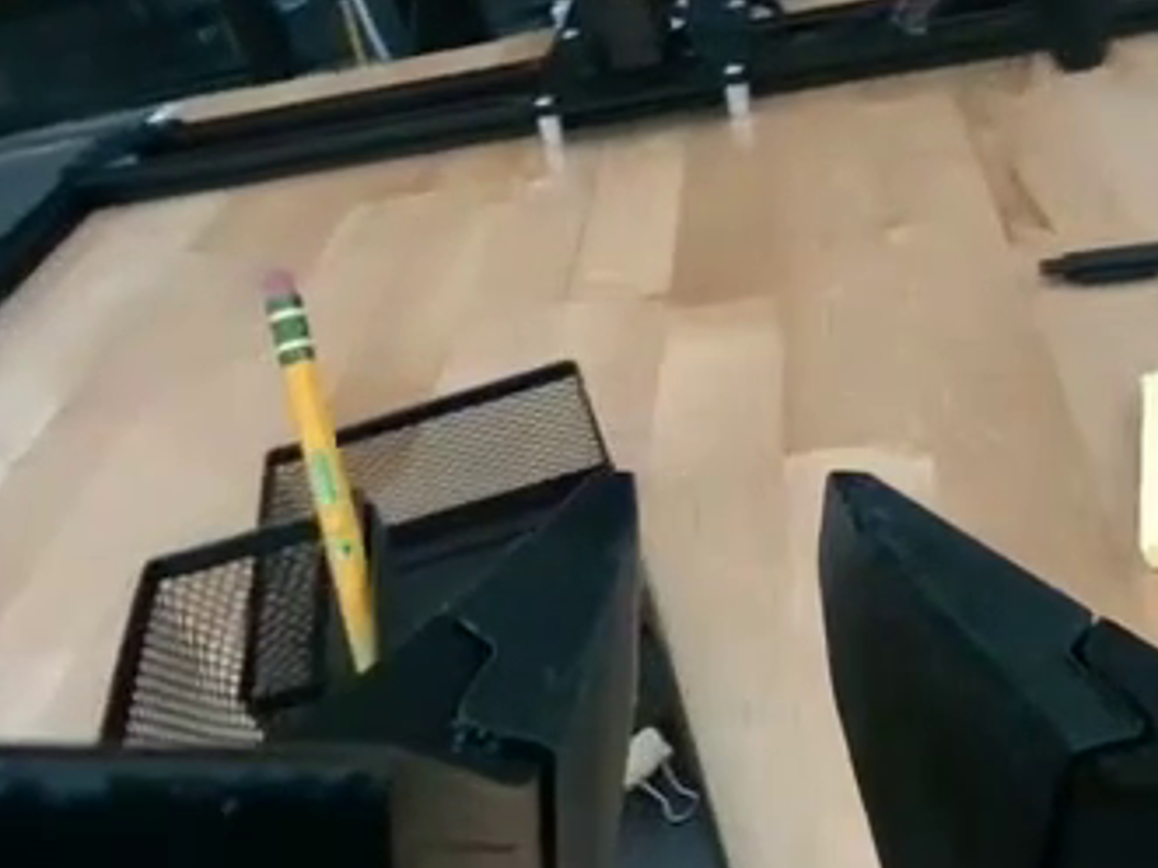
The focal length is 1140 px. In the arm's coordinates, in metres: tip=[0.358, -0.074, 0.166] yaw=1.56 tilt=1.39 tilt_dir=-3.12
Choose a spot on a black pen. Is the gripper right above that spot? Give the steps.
Black pen: at (1131, 264)
Going straight down, the gripper lands: below the picture
Error right in the picture ≈ 0.157 m
Error up in the picture ≈ 0.300 m
Picture right, in the arm's axes = (cos(yaw), sin(yaw)) = (cos(1.56), sin(1.56)) = (0.011, 1.000)
Picture up, in the arm's axes = (-sin(yaw), cos(yaw)) = (-1.000, 0.011)
Move = error right × picture right + error up × picture up = 0.157 × (0.011, 1.000) + 0.300 × (-1.000, 0.011) = (-0.298, 0.160) m
Target = tip + move = (0.358, -0.074) + (-0.298, 0.160) = (0.060, 0.086) m
Length of the move = √((-0.298)² + 0.160²) = 0.338 m
Lined up (within 0.02 m)? 0.338 ≥ 0.02, so no
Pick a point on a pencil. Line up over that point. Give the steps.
Pencil: at (285, 306)
Going straight down, the gripper lands: below the picture
Error right in the picture ≈ -0.089 m
Error up in the picture ≈ 0.126 m
Picture right, in the arm's axes = (cos(yaw), sin(yaw)) = (cos(1.56), sin(1.56)) = (0.011, 1.000)
Picture up, in the arm's axes = (-sin(yaw), cos(yaw)) = (-1.000, 0.011)
Move = error right × picture right + error up × picture up = -0.089 × (0.011, 1.000) + 0.126 × (-1.000, 0.011) = (-0.127, -0.088) m
Target = tip + move = (0.358, -0.074) + (-0.127, -0.088) = (0.231, -0.162) m
Length of the move = √((-0.127)² + (-0.088)²) = 0.155 m
Lined up to begin with (within 0.02 m)? 0.155 ≥ 0.02, so no
